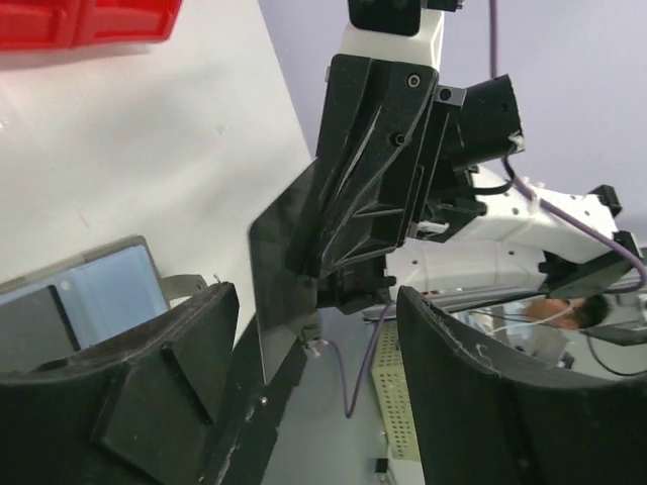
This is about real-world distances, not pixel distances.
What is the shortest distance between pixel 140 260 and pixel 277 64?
1.584ft

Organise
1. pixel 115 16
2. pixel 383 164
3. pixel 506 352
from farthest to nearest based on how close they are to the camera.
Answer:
pixel 115 16, pixel 383 164, pixel 506 352

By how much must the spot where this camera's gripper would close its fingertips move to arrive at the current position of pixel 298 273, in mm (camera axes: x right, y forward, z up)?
(-7, 16, 4)

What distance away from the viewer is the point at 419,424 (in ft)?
0.354

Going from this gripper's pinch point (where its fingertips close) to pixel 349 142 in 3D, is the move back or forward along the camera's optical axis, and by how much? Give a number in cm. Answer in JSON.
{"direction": "forward", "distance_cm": 3.5}

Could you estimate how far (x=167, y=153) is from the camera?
1.228ft

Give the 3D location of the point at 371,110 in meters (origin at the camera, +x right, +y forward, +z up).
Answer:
(0.021, 0.188, 0.064)

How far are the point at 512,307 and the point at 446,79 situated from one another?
1.579ft

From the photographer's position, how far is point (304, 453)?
0.530 m

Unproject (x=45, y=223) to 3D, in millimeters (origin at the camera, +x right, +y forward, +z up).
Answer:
(-183, 252, 14)

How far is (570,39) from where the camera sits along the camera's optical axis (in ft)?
1.961

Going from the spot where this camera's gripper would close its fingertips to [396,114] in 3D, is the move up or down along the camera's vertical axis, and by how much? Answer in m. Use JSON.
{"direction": "up", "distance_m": 0.076}

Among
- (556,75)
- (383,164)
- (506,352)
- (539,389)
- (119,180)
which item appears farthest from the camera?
(556,75)

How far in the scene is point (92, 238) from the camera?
28.2cm

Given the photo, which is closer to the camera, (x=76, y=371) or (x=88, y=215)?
(x=76, y=371)

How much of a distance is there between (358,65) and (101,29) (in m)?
0.209

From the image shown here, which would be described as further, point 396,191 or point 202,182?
point 202,182

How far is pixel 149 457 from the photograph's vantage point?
0.256 feet

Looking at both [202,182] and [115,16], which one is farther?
[202,182]

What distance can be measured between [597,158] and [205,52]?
65.2 centimetres

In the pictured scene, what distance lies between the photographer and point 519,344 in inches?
33.26

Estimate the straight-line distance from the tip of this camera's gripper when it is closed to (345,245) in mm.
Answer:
44

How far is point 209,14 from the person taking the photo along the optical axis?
49.0 cm

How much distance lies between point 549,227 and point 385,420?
0.690 meters

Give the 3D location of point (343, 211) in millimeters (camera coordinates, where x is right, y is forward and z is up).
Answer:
(7, 174, 15)

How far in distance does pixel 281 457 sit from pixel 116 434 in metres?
0.467

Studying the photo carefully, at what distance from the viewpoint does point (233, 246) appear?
1.485ft
